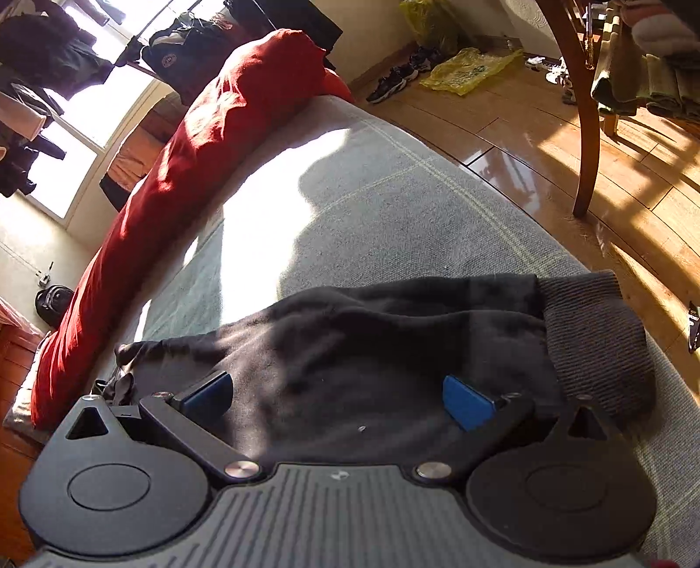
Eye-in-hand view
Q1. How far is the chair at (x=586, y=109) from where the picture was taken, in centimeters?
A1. 35.9 cm.

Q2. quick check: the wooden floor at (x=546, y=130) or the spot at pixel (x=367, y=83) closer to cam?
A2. The wooden floor at (x=546, y=130).

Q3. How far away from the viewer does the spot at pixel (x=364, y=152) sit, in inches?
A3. 12.3 in.

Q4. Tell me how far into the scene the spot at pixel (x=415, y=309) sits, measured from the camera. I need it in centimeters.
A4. 16.6 cm.

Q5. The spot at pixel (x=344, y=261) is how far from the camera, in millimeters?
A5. 219 mm.

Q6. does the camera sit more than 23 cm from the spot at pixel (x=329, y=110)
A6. Yes.

